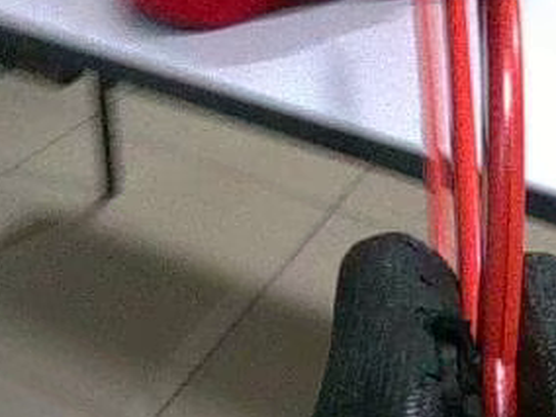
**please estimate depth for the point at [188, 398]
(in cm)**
104.5cm

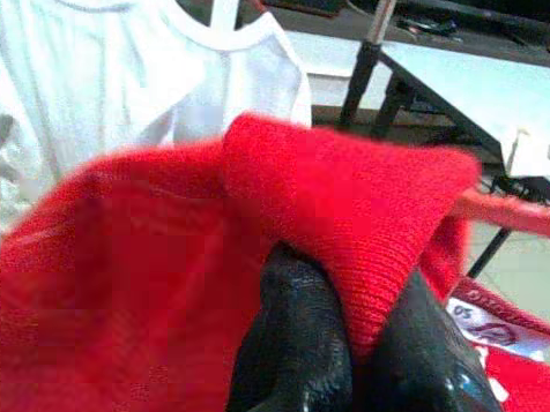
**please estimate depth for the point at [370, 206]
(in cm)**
6.9cm

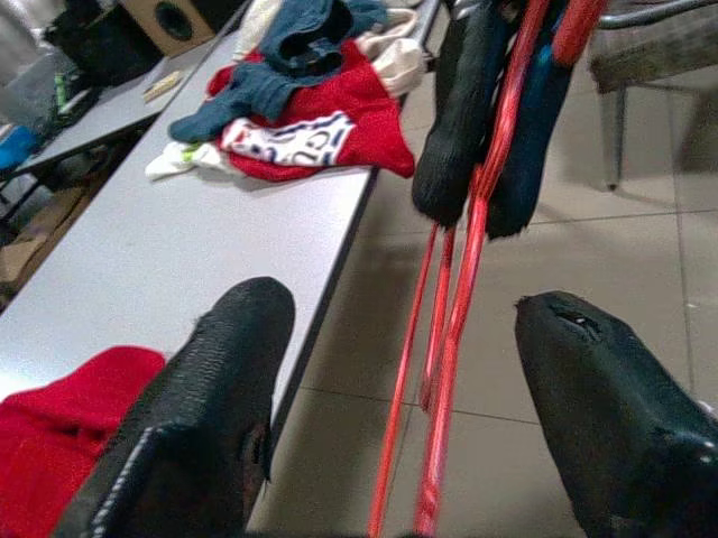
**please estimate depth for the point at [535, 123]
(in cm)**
11.6cm

